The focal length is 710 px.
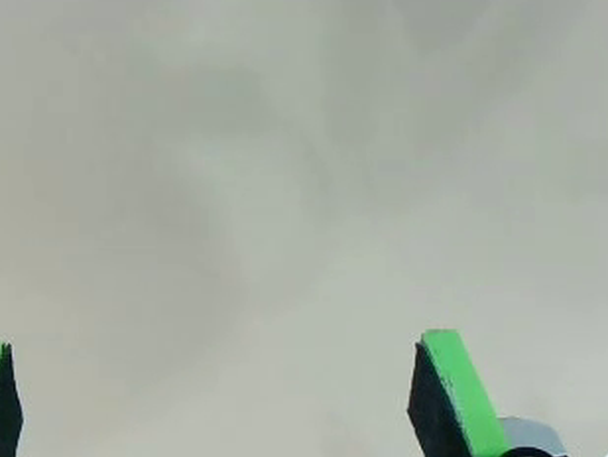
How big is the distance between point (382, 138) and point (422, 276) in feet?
0.212

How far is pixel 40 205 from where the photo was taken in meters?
0.296

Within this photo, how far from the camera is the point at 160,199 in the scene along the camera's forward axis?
302 millimetres

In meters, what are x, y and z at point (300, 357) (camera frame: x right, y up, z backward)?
(-0.001, -0.058, -0.320)

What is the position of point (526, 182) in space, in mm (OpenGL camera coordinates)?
(103, 20, -320)

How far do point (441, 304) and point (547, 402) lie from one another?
81 millimetres

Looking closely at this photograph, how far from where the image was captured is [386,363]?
325mm

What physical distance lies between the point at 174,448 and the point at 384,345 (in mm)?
108

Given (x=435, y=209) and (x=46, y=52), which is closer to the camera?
(x=46, y=52)

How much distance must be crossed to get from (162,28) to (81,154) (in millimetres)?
64

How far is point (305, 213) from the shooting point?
1.017ft

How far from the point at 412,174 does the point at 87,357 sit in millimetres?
166

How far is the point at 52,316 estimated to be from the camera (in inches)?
11.96

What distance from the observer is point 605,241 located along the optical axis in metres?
0.330

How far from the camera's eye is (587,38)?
1.029 ft

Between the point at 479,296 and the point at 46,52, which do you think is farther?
the point at 479,296

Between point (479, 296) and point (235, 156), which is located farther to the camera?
point (479, 296)

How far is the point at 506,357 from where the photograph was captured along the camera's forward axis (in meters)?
0.332

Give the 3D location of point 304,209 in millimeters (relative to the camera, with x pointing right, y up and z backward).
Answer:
(0, 8, -310)

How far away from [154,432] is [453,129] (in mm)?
193

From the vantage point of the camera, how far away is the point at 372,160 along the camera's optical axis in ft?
1.016
